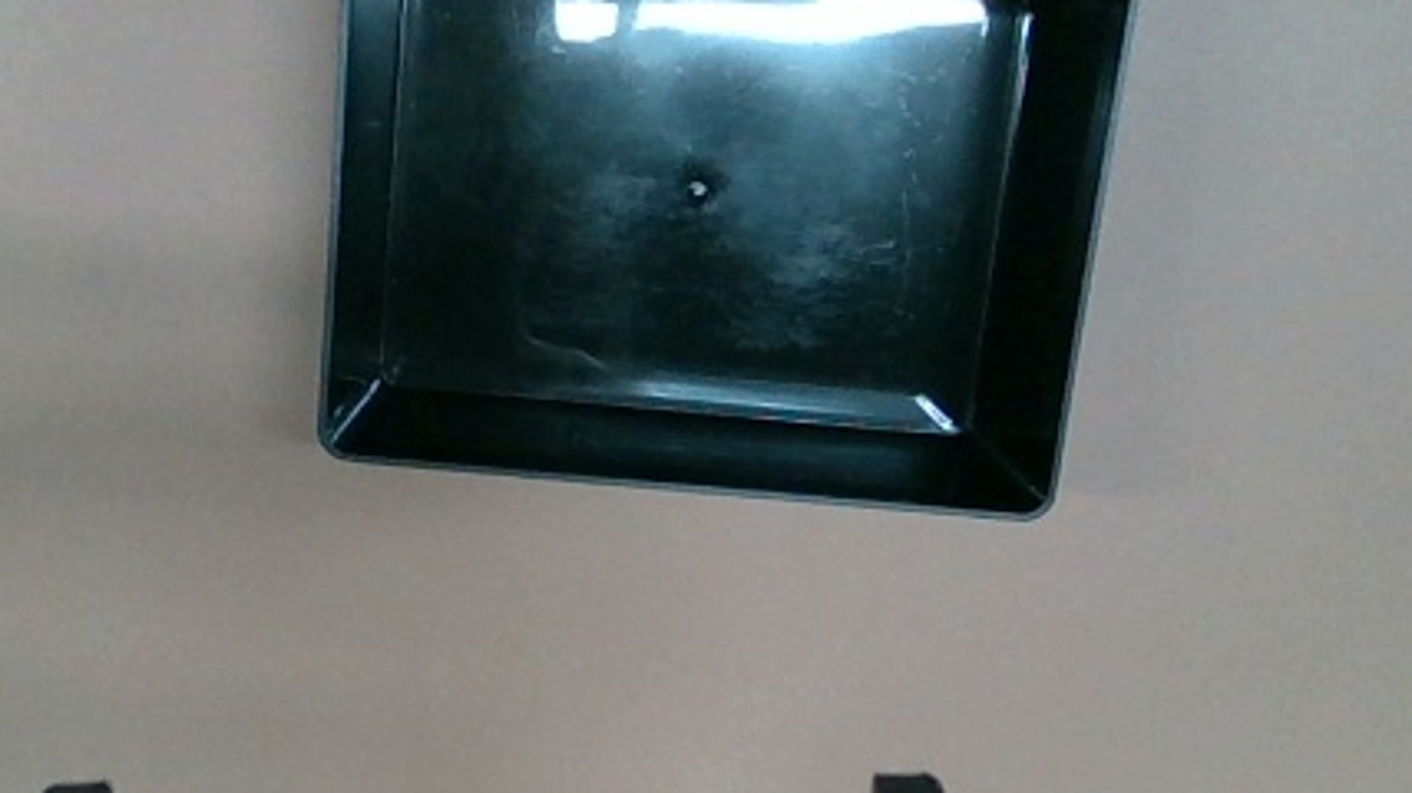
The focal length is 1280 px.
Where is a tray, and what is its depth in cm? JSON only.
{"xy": [715, 203], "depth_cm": 63.0}
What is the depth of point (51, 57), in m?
0.620
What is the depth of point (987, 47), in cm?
61.3
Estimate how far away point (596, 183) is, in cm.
62.9
